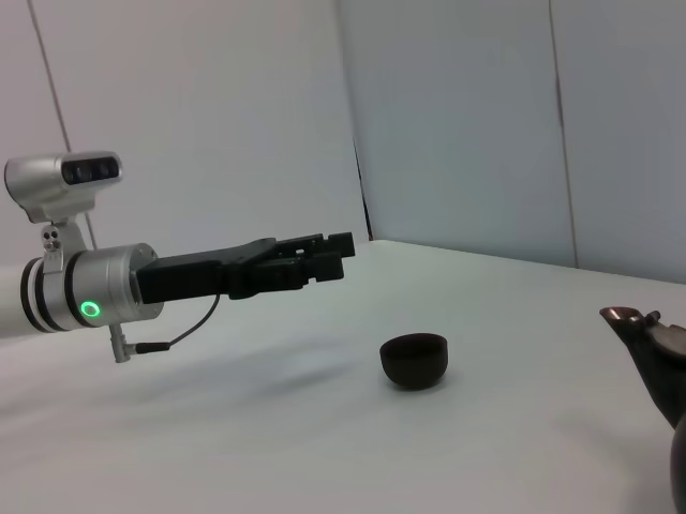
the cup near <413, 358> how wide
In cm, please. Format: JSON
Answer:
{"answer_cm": 4.8}
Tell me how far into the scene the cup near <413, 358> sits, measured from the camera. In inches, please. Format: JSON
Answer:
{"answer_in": 18.7}
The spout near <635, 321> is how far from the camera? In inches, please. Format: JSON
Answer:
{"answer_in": 12.0}
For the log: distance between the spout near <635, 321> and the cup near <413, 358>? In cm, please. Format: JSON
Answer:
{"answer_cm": 19.7}
